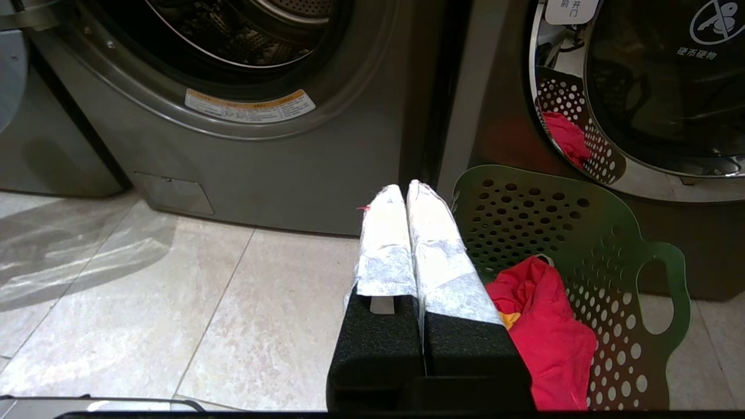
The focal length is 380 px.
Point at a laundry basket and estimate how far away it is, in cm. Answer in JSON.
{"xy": [610, 233], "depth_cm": 62.5}
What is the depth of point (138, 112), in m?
0.718
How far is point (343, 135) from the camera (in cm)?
68.9
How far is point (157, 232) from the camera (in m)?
0.948
